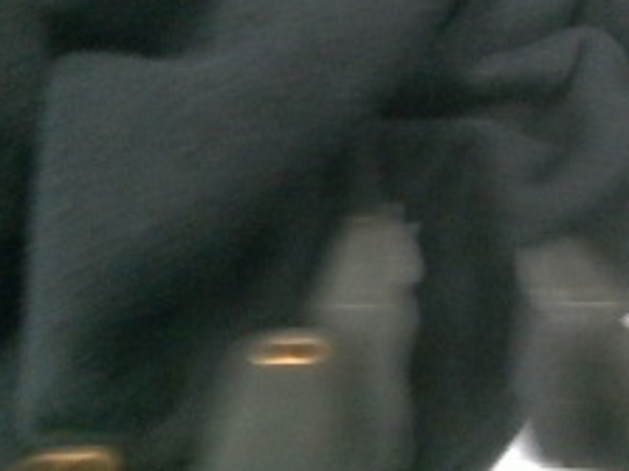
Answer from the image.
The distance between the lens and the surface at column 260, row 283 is 9.7 cm.
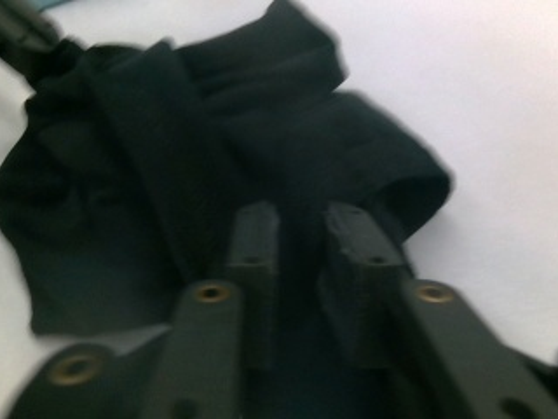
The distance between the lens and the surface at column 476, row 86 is 24.3 cm.
